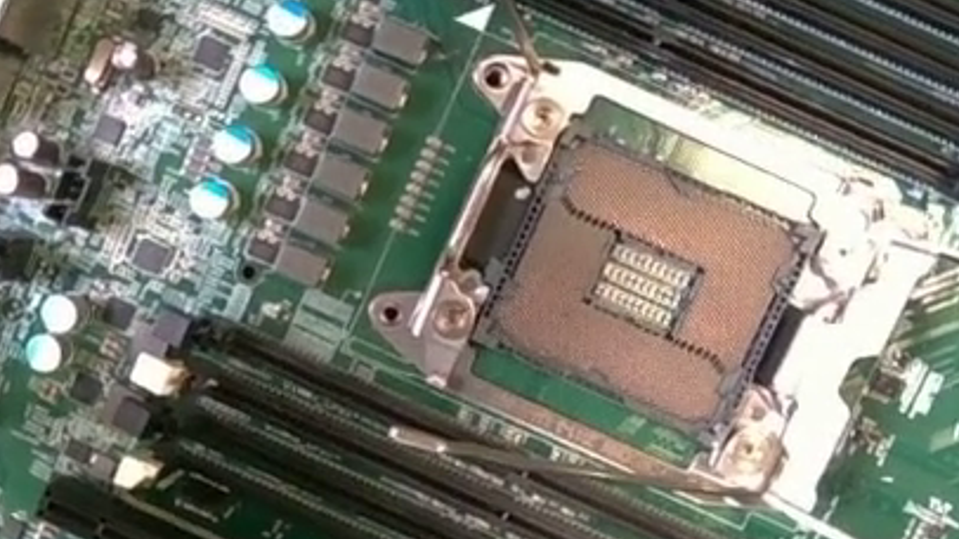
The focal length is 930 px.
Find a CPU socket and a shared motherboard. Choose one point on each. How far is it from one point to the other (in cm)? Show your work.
CPU socket: pixel (702, 273), depth ~ 20.0 cm
Shared motherboard: pixel (324, 332), depth ~ 20.6 cm
Offset across the image ~ 8.3 cm
Depth offset = 20.6 - 20.0 = 0.6 cm
Total distance = sqrt(offset across the image**2 + depth offset**2) = sqrt(8.3**2 + 0.6**2) = 8.3 cm
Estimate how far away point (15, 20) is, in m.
0.182
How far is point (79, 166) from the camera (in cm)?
19.7
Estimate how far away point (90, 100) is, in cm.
20.6
